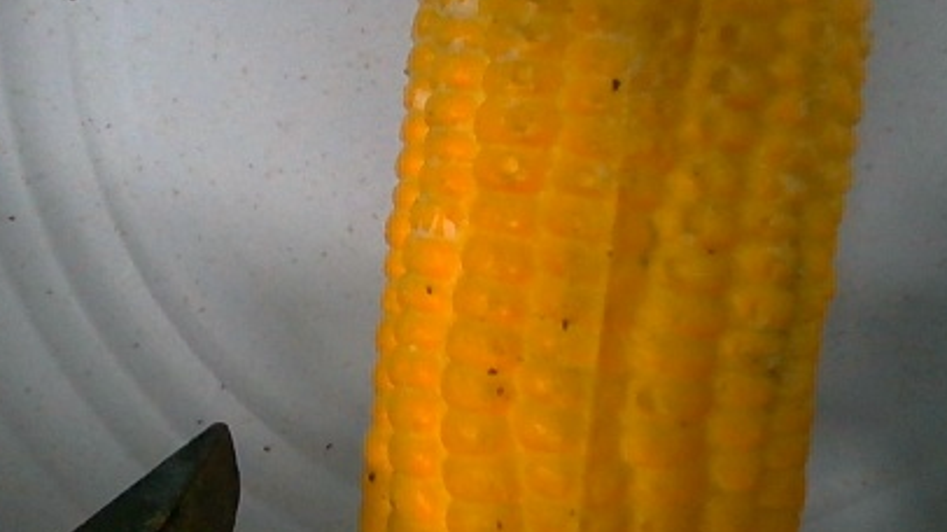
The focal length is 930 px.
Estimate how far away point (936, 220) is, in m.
0.129
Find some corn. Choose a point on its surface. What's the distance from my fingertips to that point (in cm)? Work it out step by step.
Where the fingertips would meet: pixel (599, 448), depth: about 10.0 cm
Corn: pixel (642, 47), depth: about 8.5 cm
Forward = object depth - fingertip depth = 8.5 - 10.0 = -1.5 cm
Right of the fingertips: about 0.3 cm
Down from the fingertips: about -4.0 cm
Total distance = sqrt(forward^2 + right^2 + down^2) = sqrt((-1.5)^2 + 0.3^2 + (-4.0)^2) = 4.3 cm
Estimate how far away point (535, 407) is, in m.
0.087
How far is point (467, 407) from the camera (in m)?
0.090
